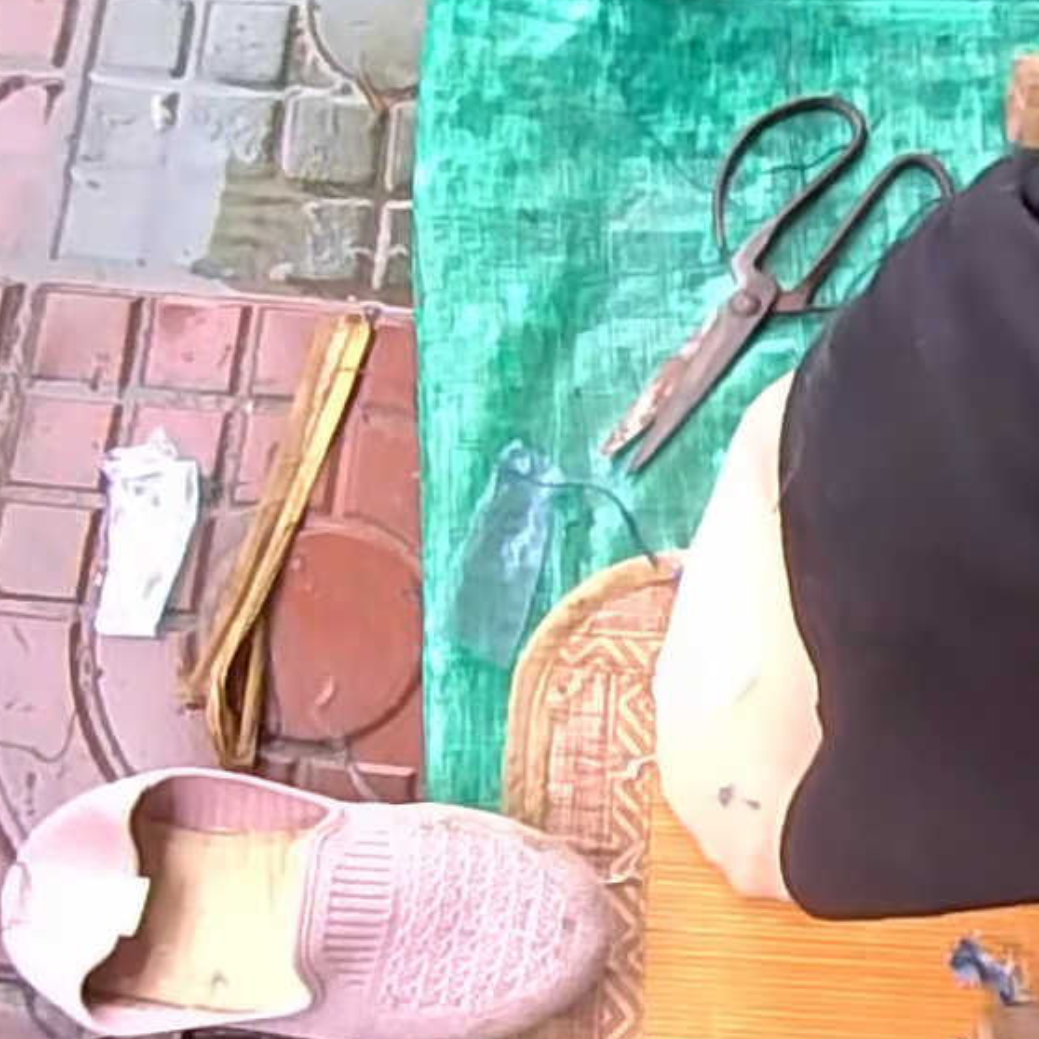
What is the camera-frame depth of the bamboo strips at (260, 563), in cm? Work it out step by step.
Edges: (340, 317), (217, 763)
Physical span across the line of sight ≈ 19.4 cm
Apparent span = sqrt((340 - 217)^2 + (763 - 317)^2) = 463 px
Focal length ≈ 1240 px
Depth = focal length * physical span / apparent span = 1240 * 19.4 / 463 = 52.0 cm
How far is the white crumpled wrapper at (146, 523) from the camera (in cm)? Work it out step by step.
Edges: (155, 431), (144, 640)
Physical span across the line of sight ≈ 8.9 cm
Apparent span = sqrt((155 - 144)^2 + (640 - 431)^2) = 209 px
Depth = focal length * physical span / apparent span = 1240 * 8.9 / 209 = 52.8 cm
